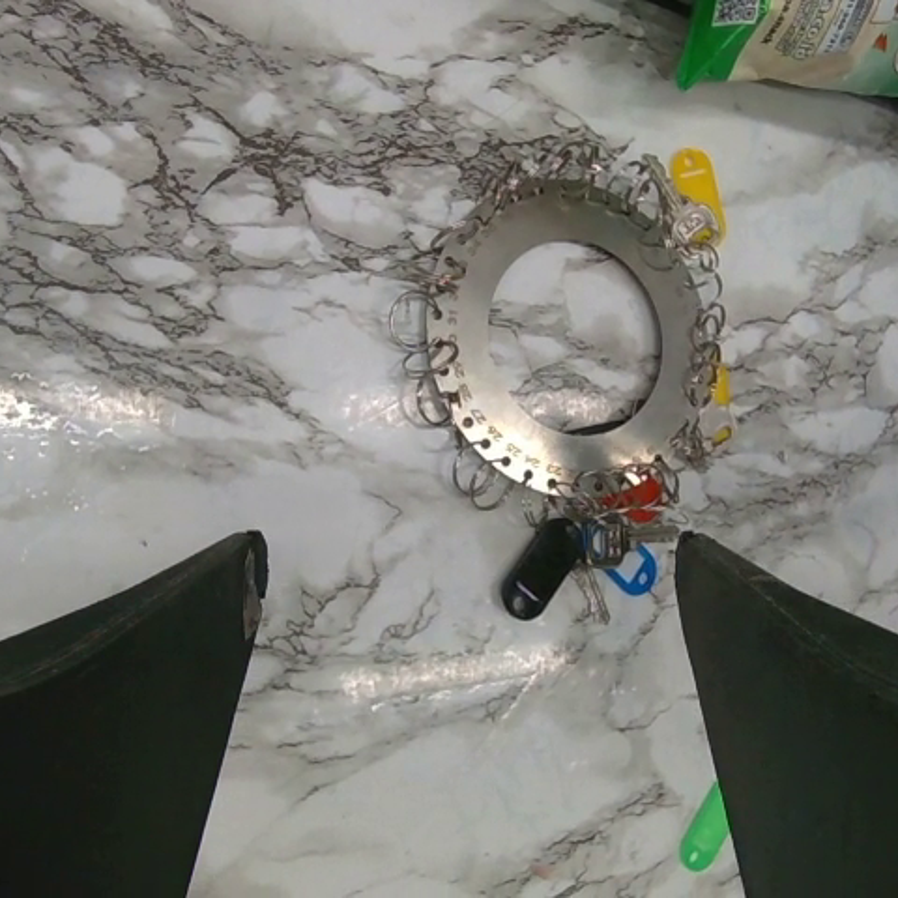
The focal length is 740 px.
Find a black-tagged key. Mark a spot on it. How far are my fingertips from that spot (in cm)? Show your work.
Where the fingertips would meet: pixel (467, 550), depth ~ 14.9 cm
Black-tagged key: pixel (554, 552), depth ~ 31.4 cm
Ahead = object depth - fingertip depth = 31.4 - 14.9 = 16.5 cm
Right of the fingertips ~ 3.0 cm
Down from the fingertips ~ 2.2 cm
Distance = sqrt(ahead**2 + right**2 + down**2) = sqrt(16.5**2 + 3.0**2 + 2.2**2) = 16.9 cm
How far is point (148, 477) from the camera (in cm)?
25.1
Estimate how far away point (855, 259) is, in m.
0.407
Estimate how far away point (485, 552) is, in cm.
30.6
